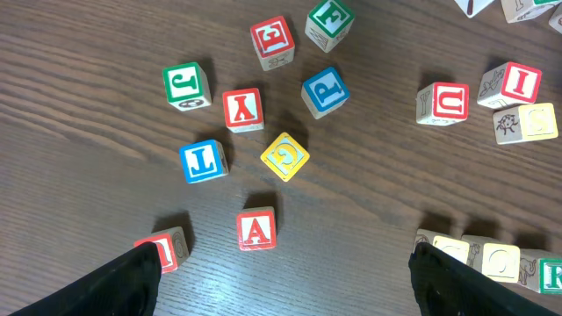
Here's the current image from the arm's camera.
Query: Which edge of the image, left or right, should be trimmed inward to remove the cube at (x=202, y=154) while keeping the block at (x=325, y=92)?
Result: left
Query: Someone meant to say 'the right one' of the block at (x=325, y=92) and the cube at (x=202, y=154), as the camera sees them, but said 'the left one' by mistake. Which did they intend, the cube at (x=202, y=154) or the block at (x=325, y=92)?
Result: the block
